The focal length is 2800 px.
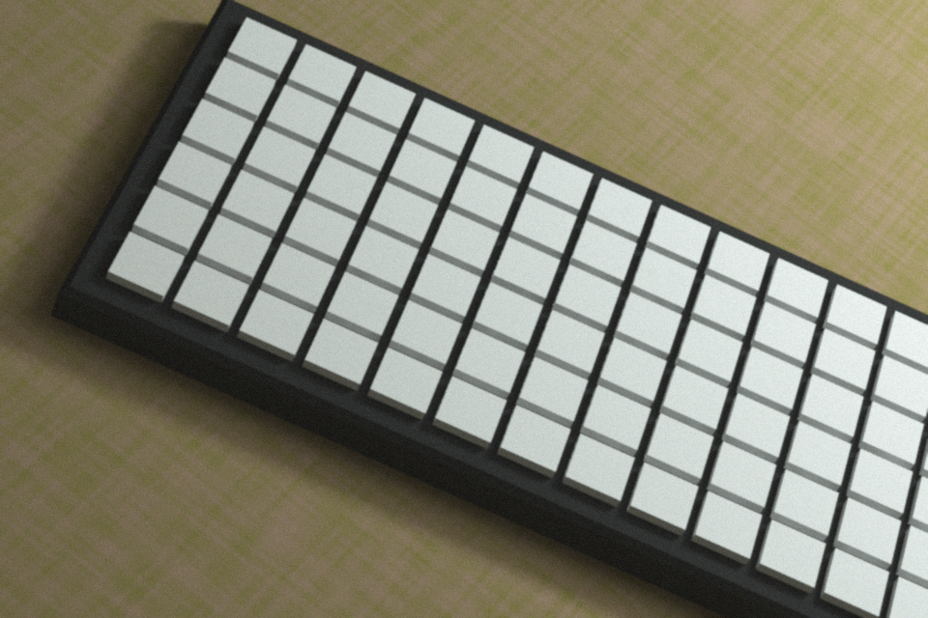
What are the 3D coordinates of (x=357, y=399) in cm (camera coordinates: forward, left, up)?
(74.4, 2.8, -2.4)

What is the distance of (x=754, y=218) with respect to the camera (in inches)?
33.68

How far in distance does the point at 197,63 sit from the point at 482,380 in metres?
0.130

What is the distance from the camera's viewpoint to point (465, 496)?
749 mm

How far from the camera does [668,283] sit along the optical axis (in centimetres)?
80.3

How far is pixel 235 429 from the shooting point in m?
0.743

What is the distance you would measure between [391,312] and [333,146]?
6.0 cm

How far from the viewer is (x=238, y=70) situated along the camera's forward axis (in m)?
0.802

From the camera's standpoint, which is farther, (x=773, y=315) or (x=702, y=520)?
(x=773, y=315)

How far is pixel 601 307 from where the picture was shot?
78.9 cm

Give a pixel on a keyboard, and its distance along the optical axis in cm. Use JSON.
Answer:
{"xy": [519, 329], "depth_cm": 77.4}

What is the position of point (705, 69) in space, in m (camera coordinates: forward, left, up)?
(0.891, -0.077, 0.076)

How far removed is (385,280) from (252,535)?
0.286ft

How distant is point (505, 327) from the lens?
77.2cm

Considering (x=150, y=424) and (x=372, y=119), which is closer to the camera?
(x=150, y=424)

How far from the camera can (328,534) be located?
28.79 inches

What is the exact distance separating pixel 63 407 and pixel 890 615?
8.93 inches
